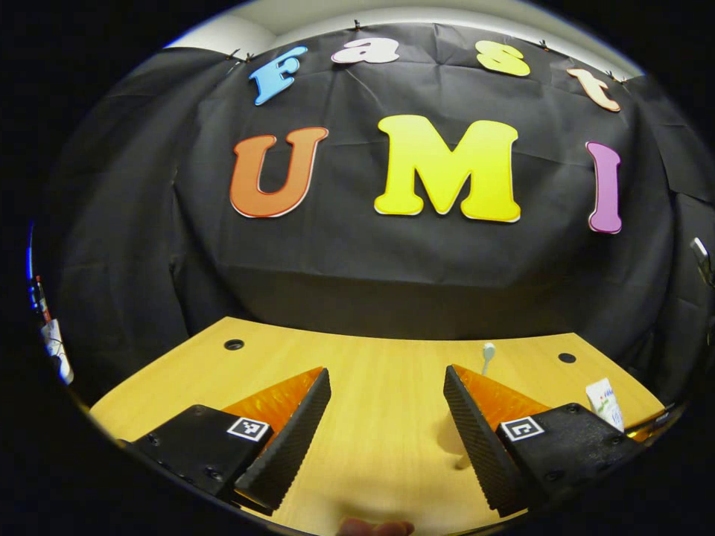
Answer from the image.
Find the depth of pixel x=539, y=144.
Options: 8.5 centimeters | 18.2 centimeters | 39.0 centimeters
Answer: 39.0 centimeters
Find the depth of pixel x=588, y=303.
Options: 88.6 centimeters | 42.0 centimeters | 19.9 centimeters | 187.2 centimeters
Answer: 42.0 centimeters
Find the depth of pixel x=572, y=227.
Options: 24.8 centimeters | 40.1 centimeters
Answer: 40.1 centimeters
Find the depth of pixel x=208, y=160.
Options: 24.7 centimeters | 53.2 centimeters
Answer: 53.2 centimeters
Find the depth of pixel x=511, y=371.
Options: 35.3 centimeters | 24.0 centimeters
Answer: 35.3 centimeters
Find the depth of pixel x=351, y=374.
Options: 27.6 centimeters | 19.5 centimeters | 39.1 centimeters | 13.8 centimeters
Answer: 39.1 centimeters
